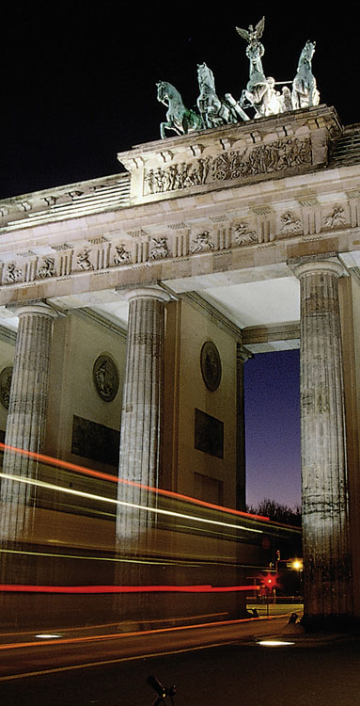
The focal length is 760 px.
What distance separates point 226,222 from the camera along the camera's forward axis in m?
22.5

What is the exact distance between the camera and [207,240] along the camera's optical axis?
2256 cm

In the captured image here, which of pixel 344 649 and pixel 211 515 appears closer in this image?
pixel 344 649

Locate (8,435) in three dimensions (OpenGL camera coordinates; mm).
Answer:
(-5367, -2580, -23703)

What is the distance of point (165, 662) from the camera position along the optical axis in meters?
11.9

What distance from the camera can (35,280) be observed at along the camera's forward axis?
82.1 ft

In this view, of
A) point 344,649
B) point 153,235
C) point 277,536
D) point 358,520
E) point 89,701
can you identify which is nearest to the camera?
point 89,701

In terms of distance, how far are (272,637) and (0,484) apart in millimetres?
11272

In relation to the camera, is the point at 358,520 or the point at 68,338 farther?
the point at 68,338

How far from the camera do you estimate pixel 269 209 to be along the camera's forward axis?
21.8m

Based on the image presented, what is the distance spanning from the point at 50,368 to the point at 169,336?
4.18 meters

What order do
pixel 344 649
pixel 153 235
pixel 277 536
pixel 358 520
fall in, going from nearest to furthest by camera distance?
pixel 344 649, pixel 358 520, pixel 153 235, pixel 277 536

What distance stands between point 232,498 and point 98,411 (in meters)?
5.85

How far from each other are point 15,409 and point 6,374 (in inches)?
259

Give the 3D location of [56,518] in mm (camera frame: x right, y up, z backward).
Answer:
(-3929, -5264, -24109)

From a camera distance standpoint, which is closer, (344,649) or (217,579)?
(344,649)

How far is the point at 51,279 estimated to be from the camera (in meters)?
24.8

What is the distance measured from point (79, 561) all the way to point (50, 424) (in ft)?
16.2

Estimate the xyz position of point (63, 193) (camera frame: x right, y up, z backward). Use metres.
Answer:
(-4.01, 5.48, -26.00)

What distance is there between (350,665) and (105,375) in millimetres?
17584

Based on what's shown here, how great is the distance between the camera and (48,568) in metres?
23.8

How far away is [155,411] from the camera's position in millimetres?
21828

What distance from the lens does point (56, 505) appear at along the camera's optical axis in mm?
24359
